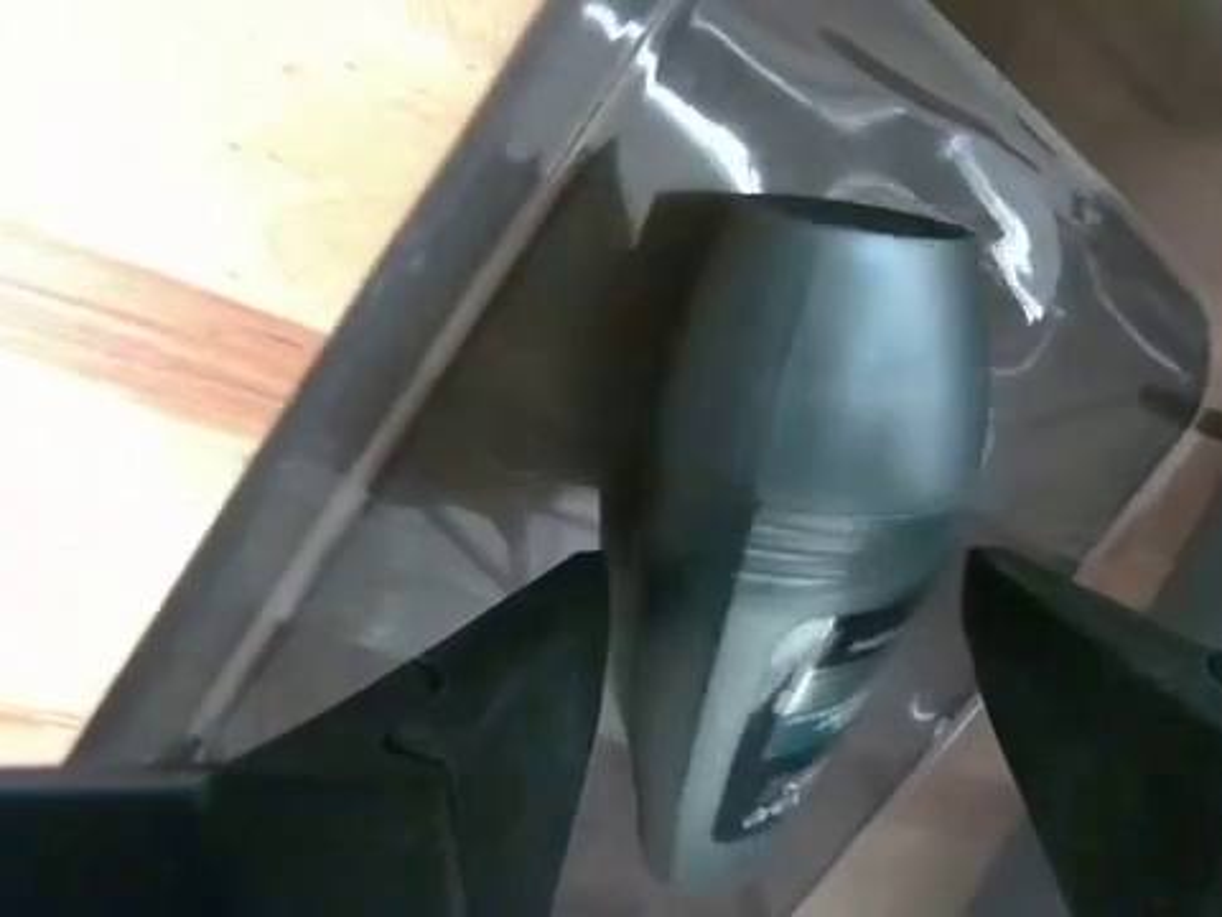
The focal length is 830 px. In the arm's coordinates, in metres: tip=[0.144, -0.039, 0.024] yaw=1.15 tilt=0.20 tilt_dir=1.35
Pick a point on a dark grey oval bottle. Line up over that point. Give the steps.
Dark grey oval bottle: pixel (808, 485)
Where the gripper would land: (806, 593)
Offset right in the image ≈ -0.007 m
Offset up in the image ≈ 0.022 m
Image right, in the arm's axes = (cos(yaw), sin(yaw)) = (cos(1.15), sin(1.15)) = (0.408, 0.913)
Image up, in the arm's axes = (-sin(yaw), cos(yaw)) = (-0.913, 0.408)
Move = offset right × image right + offset up × image up = -0.007 × (0.408, 0.913) + 0.022 × (-0.913, 0.408) = (-0.023, 0.003) m
New position = tip + move = (0.144, -0.039) + (-0.023, 0.003) = (0.121, -0.036) m
Length of the move = √((-0.023)² + 0.003²) = 0.023 m
Lined up before the move (within 0.02 m)? 0.023 ≥ 0.02, so no
